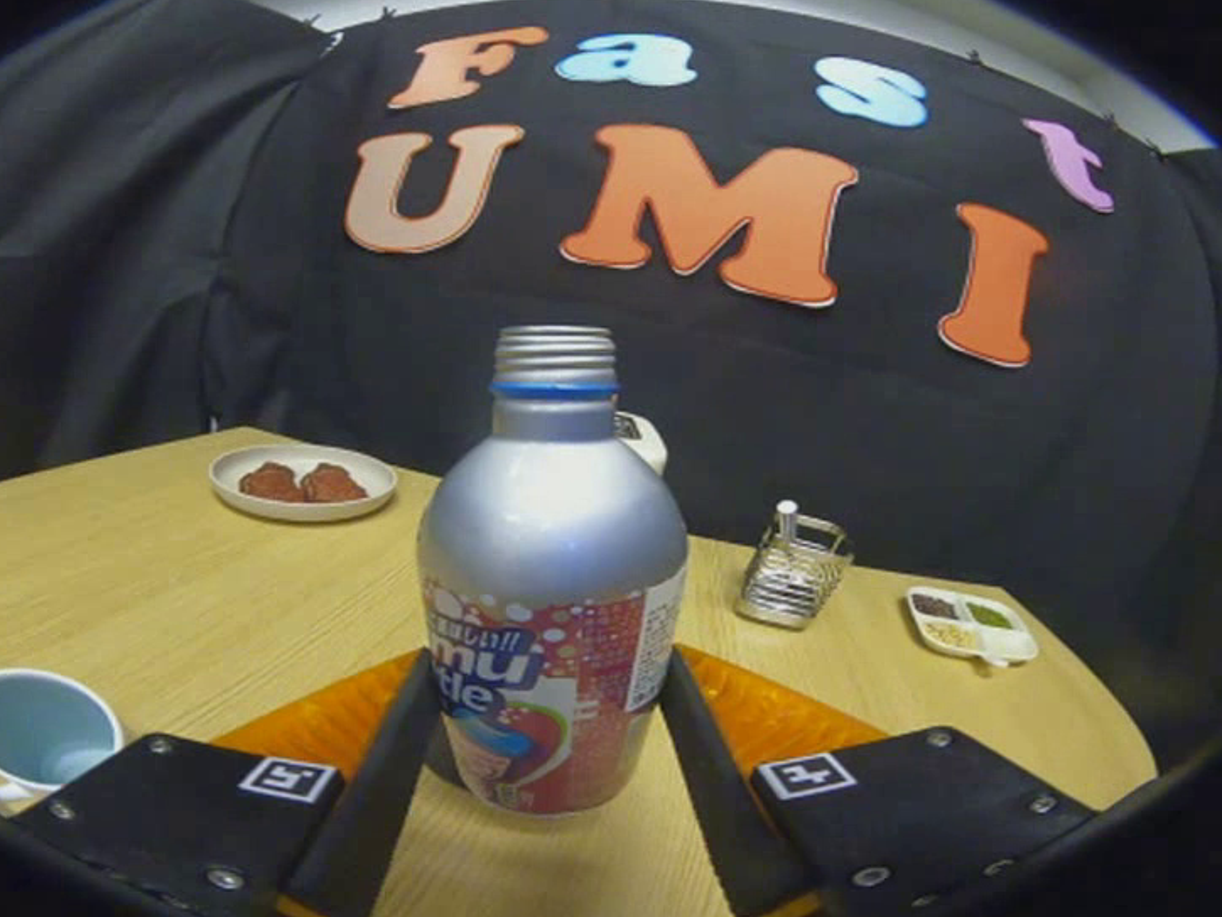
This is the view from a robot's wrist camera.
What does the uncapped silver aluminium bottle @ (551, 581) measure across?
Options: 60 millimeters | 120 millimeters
60 millimeters
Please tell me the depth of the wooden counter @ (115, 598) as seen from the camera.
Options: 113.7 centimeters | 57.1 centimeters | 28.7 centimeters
28.7 centimeters
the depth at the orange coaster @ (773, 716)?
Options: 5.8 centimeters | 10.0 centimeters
10.0 centimeters
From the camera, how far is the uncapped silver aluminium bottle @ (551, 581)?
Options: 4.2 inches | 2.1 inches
4.2 inches
